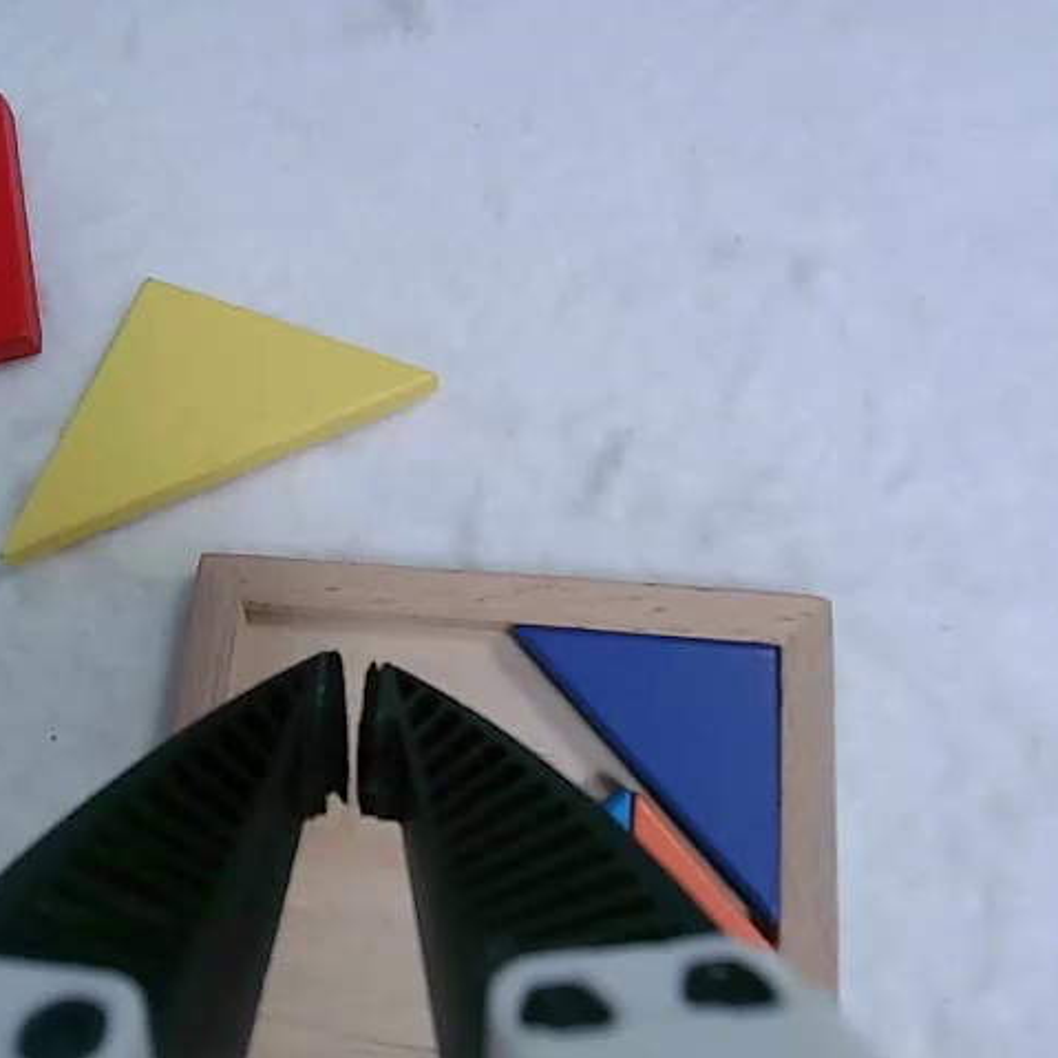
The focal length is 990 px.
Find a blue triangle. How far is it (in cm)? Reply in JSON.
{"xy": [676, 718], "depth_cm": 17.9}
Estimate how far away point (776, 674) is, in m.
0.180
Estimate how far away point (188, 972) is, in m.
0.078
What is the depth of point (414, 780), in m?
0.105
